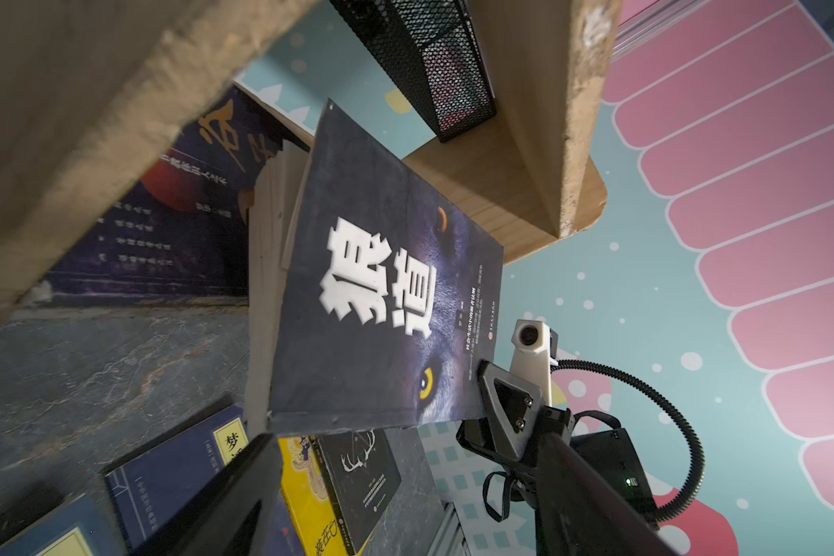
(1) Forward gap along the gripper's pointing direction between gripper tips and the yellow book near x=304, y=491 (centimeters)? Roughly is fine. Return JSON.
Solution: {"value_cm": 18}
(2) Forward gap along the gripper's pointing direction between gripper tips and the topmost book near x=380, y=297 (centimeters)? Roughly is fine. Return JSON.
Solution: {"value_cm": 8}
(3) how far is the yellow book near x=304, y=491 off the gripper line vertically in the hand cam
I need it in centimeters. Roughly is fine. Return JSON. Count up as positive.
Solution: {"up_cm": -32}
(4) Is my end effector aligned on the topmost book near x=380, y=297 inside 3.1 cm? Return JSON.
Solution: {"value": true}
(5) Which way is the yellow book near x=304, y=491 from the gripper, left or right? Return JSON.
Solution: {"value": "left"}
